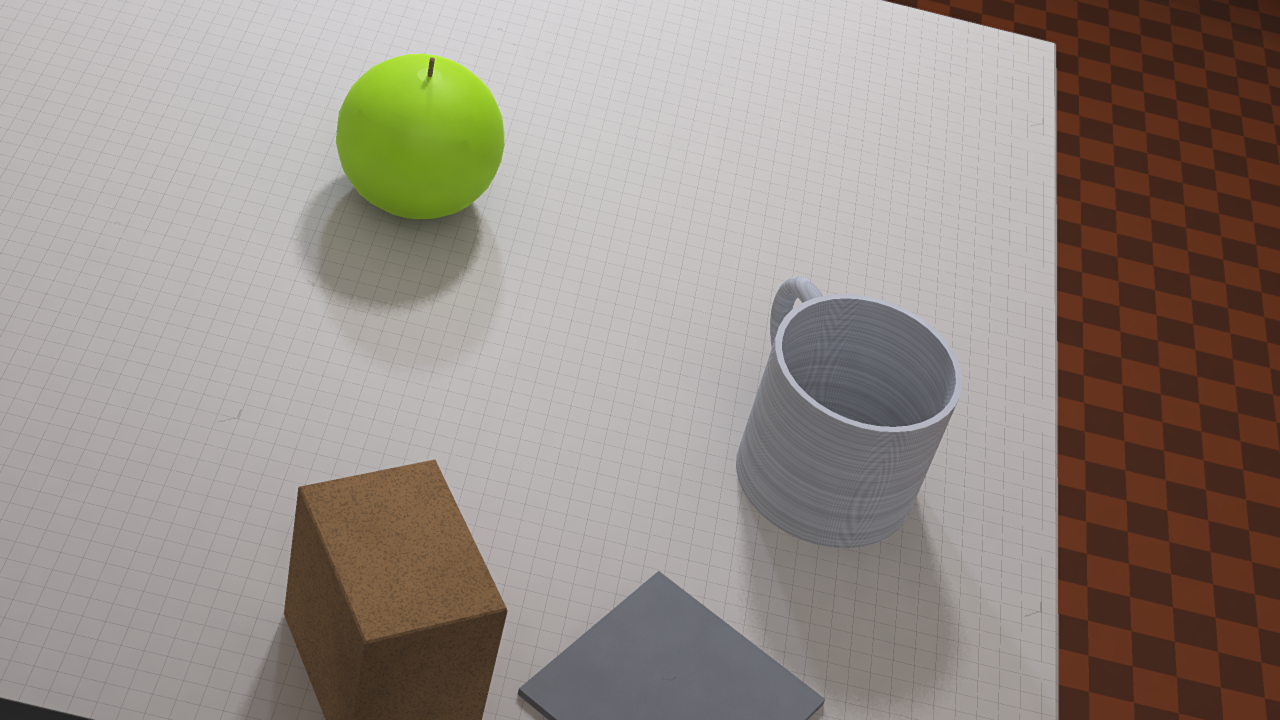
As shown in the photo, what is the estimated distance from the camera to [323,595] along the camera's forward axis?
2.607 feet

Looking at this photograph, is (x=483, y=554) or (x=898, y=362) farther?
(x=898, y=362)

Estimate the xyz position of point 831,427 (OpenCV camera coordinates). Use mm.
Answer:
(83, 29, 892)

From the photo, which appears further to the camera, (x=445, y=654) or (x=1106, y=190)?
(x=1106, y=190)

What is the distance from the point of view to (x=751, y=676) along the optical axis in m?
0.88

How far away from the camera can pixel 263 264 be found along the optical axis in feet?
3.28

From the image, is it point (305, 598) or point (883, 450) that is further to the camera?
point (883, 450)

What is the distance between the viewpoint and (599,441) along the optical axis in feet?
3.15

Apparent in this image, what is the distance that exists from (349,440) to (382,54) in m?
0.29

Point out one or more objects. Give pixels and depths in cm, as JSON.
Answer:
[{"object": "box", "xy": [392, 598], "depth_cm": 77.0}, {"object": "tile", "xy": [666, 668], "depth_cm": 87.0}]

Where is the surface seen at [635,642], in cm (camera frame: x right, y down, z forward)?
(-0.2, 12.0, 87.7)

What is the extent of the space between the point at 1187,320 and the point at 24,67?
134.8cm

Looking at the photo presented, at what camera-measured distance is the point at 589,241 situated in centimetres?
105.8

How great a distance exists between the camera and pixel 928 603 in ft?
3.05

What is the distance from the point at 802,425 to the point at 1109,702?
914mm

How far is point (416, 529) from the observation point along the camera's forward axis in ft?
2.61

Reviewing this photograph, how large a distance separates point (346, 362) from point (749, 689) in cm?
24.8

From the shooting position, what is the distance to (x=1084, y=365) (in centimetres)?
201.3
